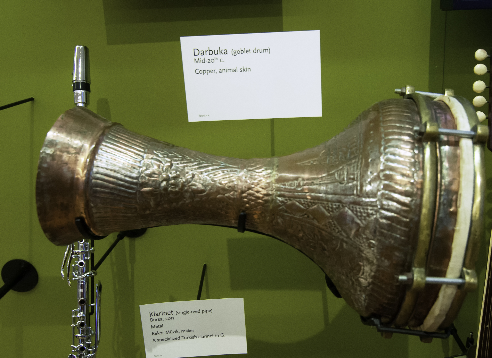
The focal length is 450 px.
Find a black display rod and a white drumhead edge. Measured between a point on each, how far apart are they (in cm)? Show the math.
Black display rod: pixel (202, 282), depth: about 69.3 cm
White drumhead edge: pixel (461, 218), depth: about 40.7 cm
Difference in the image plane: about 29.2 cm
Depth difference = 69.3 - 40.7 = 28.6 cm
Total distance = sqrt(difference in the image plane^2 + depth difference^2) = sqrt(29.2^2 + 28.6^2) = 40.9 cm
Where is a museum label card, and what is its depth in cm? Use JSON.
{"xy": [252, 75], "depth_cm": 63.5}
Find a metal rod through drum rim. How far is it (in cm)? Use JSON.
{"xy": [433, 280], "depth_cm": 41.4}
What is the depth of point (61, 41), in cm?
66.4
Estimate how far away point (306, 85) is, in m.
0.636
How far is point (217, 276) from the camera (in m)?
0.721
